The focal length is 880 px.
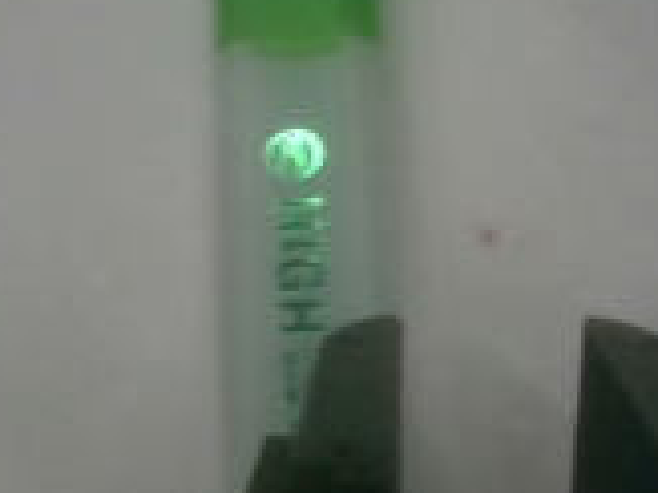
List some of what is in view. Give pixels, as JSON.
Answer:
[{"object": "clear pen barrel", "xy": [296, 208]}]

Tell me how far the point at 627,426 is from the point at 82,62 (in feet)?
0.354

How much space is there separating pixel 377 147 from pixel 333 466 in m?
0.078

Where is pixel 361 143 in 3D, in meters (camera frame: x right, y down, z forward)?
(0.005, -0.016, 0.138)

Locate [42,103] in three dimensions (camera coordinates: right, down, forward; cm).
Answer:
(-4.6, -2.3, 14.9)

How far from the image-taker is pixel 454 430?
0.133 meters

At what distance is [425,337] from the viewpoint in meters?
0.137

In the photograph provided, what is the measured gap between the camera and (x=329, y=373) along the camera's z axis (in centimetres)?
8.8

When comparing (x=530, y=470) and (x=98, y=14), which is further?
(x=98, y=14)

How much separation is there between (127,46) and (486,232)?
0.066 m

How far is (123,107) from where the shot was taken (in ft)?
0.485

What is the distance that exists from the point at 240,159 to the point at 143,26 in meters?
0.030

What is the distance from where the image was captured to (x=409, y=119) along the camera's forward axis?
0.144 meters

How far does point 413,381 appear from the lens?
5.33 inches

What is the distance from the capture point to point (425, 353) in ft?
0.447

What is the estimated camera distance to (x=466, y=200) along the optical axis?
0.460 ft
